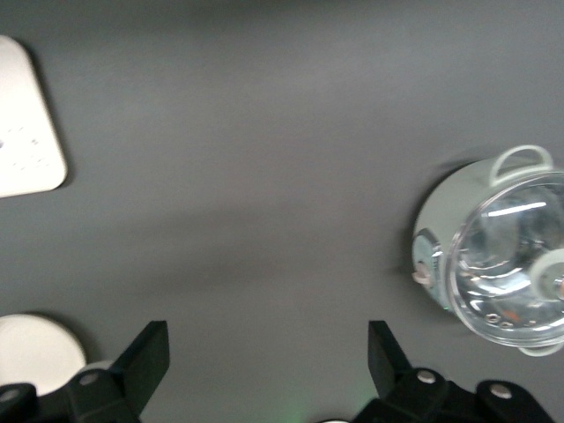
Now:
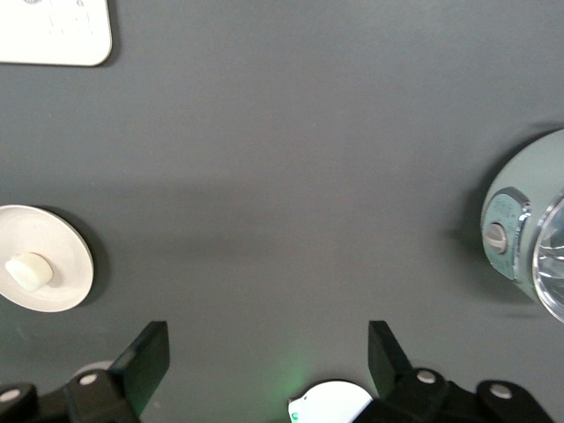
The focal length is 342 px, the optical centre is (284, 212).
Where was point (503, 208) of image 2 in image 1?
[423, 248]
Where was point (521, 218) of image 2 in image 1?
[434, 255]
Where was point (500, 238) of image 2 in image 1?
[425, 275]
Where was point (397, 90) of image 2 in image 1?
[313, 160]
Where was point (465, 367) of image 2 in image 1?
hidden
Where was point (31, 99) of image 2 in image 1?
[7, 225]
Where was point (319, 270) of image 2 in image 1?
[286, 323]
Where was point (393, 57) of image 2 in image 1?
[302, 135]
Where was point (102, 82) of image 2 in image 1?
[64, 200]
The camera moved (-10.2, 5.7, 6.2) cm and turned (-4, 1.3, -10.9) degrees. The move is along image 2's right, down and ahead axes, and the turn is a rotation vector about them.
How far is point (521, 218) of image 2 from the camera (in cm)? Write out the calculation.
Same point in image 1: (434, 255)
Lens distortion: small
With the camera's turn undone = (434, 255) rotated by (4, -1.3, 10.9) degrees = (415, 257)
Shift in x = 415 − 521 = -106 px
Pixels from centre = 415 − 284 = 131 px
Depth = (focal length × move right − pixels from centre × move ahead) / shift = (342 × (-10.2) − 131 × 6.2) / (-106) = (-3488.4 − 812.2) / (-106) = -4300.6 / (-106) = 40.6 cm
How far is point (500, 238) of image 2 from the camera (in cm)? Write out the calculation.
Same point in image 1: (425, 275)
Lens distortion: small
With the camera's turn undone = (425, 275) rotated by (4, -1.3, 10.9) degrees = (402, 274)
Shift in x = 402 − 500 = -98 px
Pixels from centre = 402 − 284 = 118 px
Depth = (focal length × move right − pixels from centre × move ahead) / shift = (342 × (-10.2) − 118 × 6.2) / (-98) = (-3488.4 − 731.6) / (-98) = -4220 / (-98) = 43.1 cm
